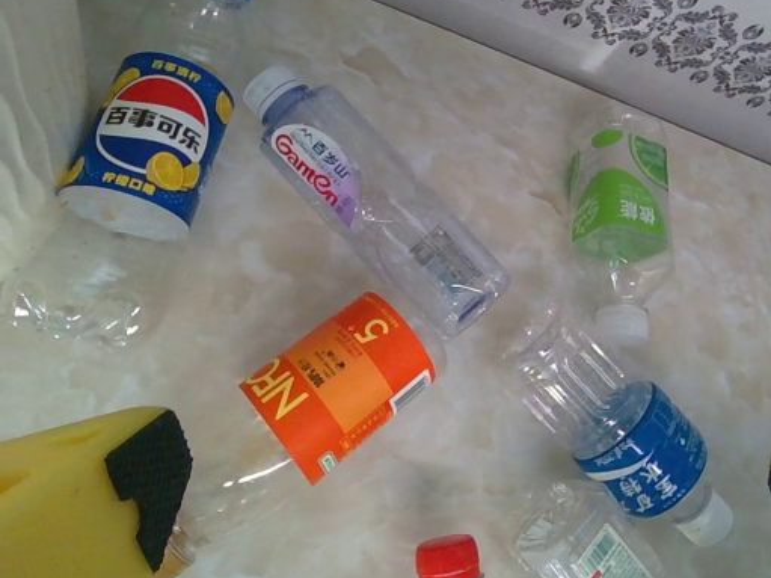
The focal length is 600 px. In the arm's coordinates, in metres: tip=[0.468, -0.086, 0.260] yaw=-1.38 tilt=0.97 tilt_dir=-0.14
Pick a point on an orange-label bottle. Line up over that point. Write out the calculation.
Orange-label bottle: at (323, 394)
Going straight down, the gripper lands at: (269, 483)
Gap right in the picture ≈ 0.011 m
Gap up in the picture ≈ 0.036 m
Picture right, in the arm's axes = (cos(yaw), sin(yaw)) = (cos(-1.38), sin(-1.38)) = (0.190, -0.982)
Picture up, in the arm's axes = (-sin(yaw), cos(yaw)) = (0.982, 0.190)
Move = gap right × picture right + gap up × picture up = 0.011 × (0.190, -0.982) + 0.036 × (0.982, 0.190) = (0.037, -0.004) m
Goal = tip + move = (0.468, -0.086) + (0.037, -0.004) = (0.505, -0.090) m
Length of the move = √(0.037² + (-0.004)²) = 0.037 m
Lined up already (within 0.02 m)? 0.037 ≥ 0.02, so no
